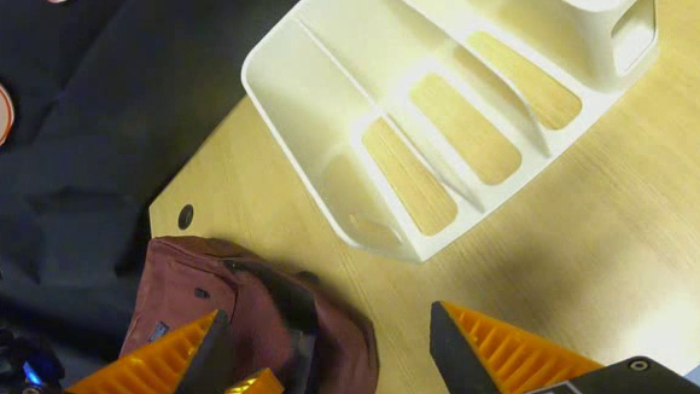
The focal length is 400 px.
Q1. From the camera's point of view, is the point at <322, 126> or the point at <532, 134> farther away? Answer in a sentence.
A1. Between the point at <532, 134> and the point at <322, 126>, the one lying at greater depth is the point at <322, 126>.

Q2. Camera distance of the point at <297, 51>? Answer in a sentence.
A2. The range from the camera to the point at <297, 51> is 355 mm.

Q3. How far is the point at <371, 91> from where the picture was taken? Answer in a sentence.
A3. The point at <371, 91> appears at a camera distance of 425 mm.

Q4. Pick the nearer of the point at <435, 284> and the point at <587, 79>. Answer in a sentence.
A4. Of the point at <435, 284> and the point at <587, 79>, the shallower in depth is the point at <587, 79>.

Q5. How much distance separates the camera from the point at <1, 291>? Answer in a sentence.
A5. Seen from the camera, the point at <1, 291> lies at a depth of 573 mm.

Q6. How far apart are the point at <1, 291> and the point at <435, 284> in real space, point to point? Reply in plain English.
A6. Straight-line distance, the point at <1, 291> to the point at <435, 284>: 899 mm.

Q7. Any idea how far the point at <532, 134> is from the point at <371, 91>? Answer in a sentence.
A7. The real-world distance between the point at <532, 134> and the point at <371, 91> is approximately 194 mm.

